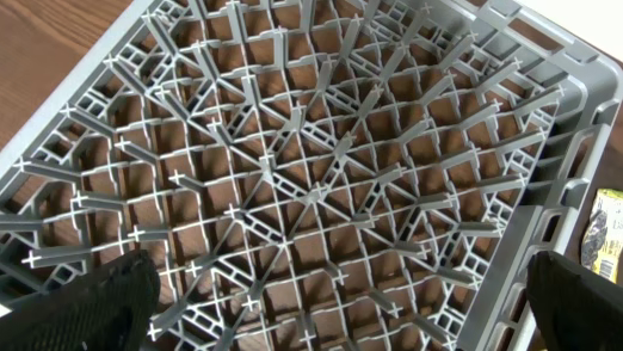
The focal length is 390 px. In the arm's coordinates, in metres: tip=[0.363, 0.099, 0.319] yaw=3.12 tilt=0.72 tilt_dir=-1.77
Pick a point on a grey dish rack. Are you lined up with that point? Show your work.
Grey dish rack: at (321, 129)
Spot straight below the gripper: (289, 246)
Error right in the image ≈ 0.030 m
Error up in the image ≈ 0.126 m
Image right, in the arm's axes = (cos(yaw), sin(yaw)) = (cos(3.12), sin(3.12)) = (-1.000, 0.022)
Image up, in the arm's axes = (-sin(yaw), cos(yaw)) = (-0.022, -1.000)
Move = error right × image right + error up × image up = 0.030 × (-1.000, 0.022) + 0.126 × (-0.022, -1.000) = (-0.033, -0.125) m
Target = tip + move = (0.363, 0.099) + (-0.033, -0.125) = (0.330, -0.026) m
Length of the move = √((-0.033)² + (-0.125)²) = 0.129 m
Lined up (within 0.02 m)? 0.129 ≥ 0.02, so no
